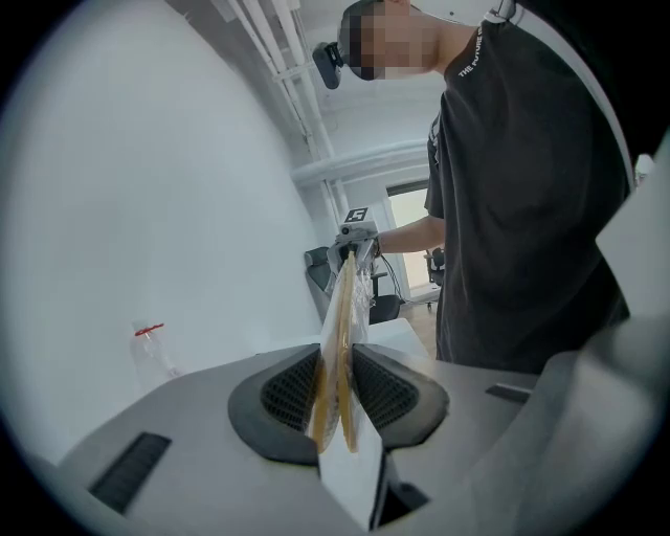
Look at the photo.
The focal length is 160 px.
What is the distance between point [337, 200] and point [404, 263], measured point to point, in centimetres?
Approx. 127.6 cm.

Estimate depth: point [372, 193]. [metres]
Approx. 2.061 m.

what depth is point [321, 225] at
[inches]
Approx. 85.1 in.

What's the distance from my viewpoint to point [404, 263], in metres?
Approx. 2.133 m.

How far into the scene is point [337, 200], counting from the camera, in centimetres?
Approx. 200.9 cm.

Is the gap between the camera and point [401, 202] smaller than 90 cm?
No.

